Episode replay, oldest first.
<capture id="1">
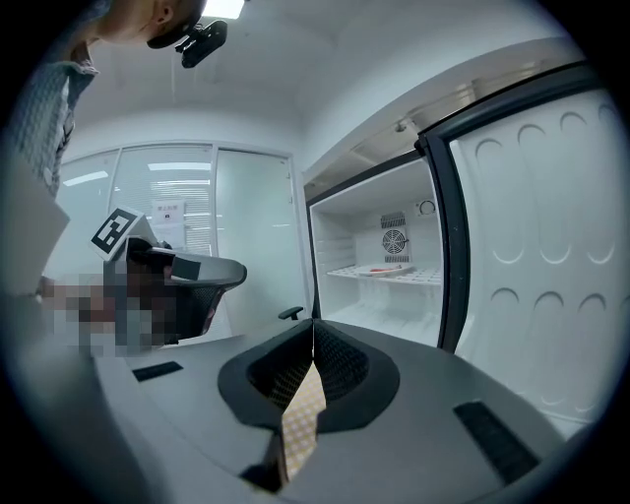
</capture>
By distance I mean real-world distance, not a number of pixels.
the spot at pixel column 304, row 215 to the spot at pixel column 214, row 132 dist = 1.46 metres.
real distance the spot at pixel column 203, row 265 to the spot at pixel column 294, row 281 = 1.65 metres.
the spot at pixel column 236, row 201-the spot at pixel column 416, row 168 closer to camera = The spot at pixel column 416, row 168.
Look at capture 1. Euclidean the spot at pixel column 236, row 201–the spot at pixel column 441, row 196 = 1.63 metres.
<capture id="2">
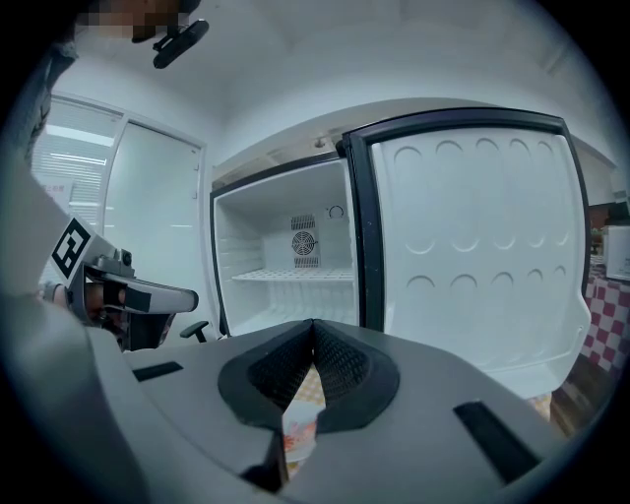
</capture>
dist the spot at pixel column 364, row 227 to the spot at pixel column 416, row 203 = 0.08 metres.
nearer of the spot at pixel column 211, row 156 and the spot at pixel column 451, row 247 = The spot at pixel column 451, row 247.
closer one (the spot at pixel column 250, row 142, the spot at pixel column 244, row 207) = The spot at pixel column 244, row 207.
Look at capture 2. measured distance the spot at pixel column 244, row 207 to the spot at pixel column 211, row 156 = 1.69 metres.
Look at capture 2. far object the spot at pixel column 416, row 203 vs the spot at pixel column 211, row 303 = The spot at pixel column 211, row 303.
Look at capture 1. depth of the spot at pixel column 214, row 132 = 1.21 metres.
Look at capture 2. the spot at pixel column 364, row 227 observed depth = 0.20 metres.
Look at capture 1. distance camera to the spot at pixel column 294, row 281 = 1.73 metres.
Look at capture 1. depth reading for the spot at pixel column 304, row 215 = 1.83 metres.
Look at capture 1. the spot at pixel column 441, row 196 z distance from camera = 0.16 metres.
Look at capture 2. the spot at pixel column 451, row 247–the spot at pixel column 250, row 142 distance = 1.79 metres.
